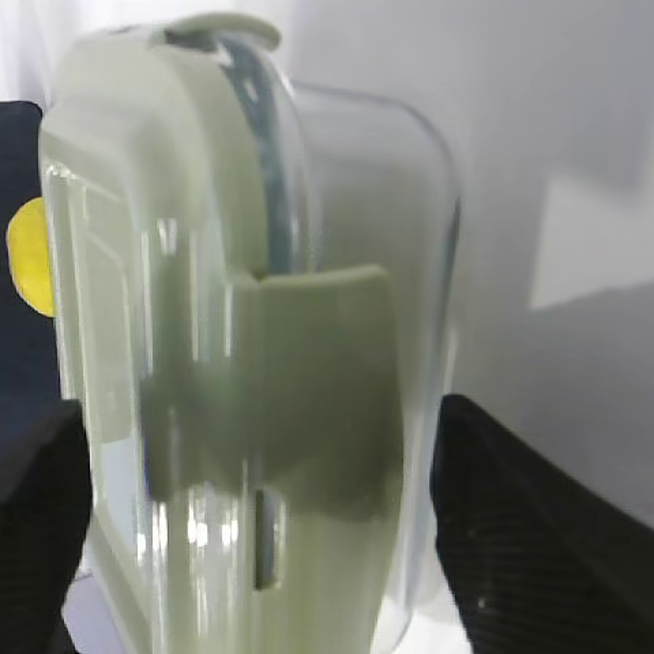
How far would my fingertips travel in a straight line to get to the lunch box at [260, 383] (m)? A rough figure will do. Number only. 0.03
